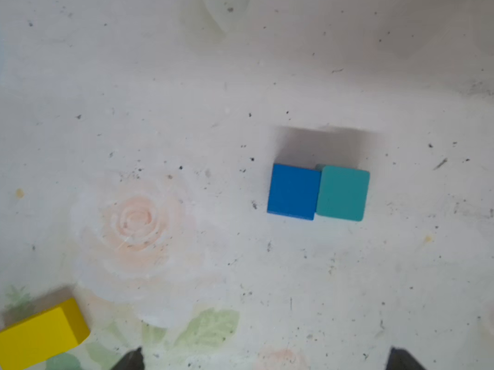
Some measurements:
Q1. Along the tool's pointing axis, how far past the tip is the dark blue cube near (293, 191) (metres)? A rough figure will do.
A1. 0.11 metres

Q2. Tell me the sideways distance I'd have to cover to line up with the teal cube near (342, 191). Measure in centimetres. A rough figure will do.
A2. right by 5 centimetres

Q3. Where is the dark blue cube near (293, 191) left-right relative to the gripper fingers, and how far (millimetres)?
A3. right by 19 millimetres

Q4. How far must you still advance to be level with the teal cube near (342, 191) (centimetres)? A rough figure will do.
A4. 11 centimetres

